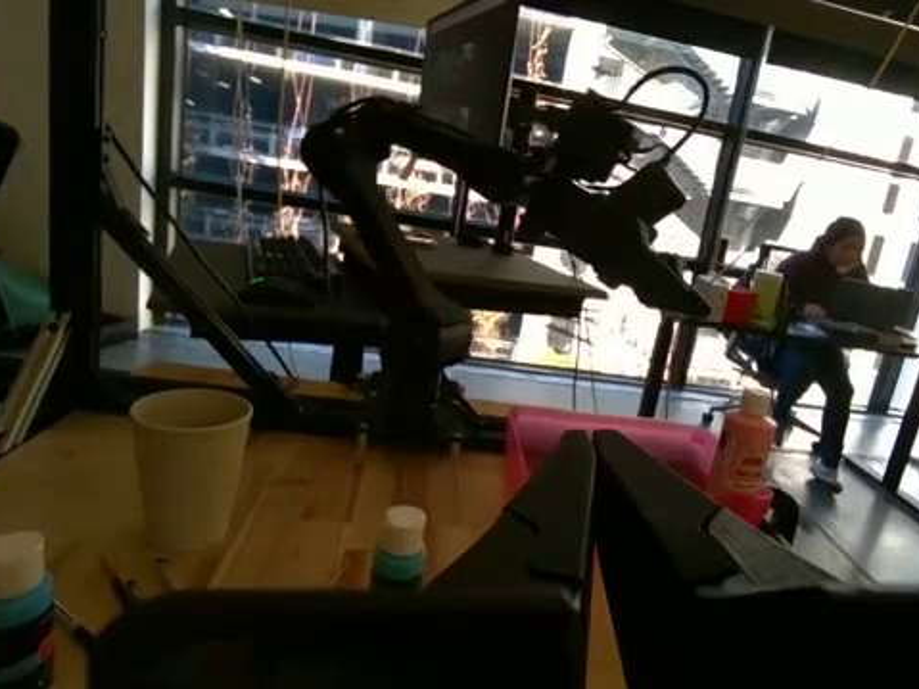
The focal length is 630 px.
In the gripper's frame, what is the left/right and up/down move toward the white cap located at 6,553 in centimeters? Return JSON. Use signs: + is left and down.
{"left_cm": 27.0, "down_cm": 14.4}
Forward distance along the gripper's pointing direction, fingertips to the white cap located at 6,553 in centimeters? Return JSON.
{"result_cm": 14.9}
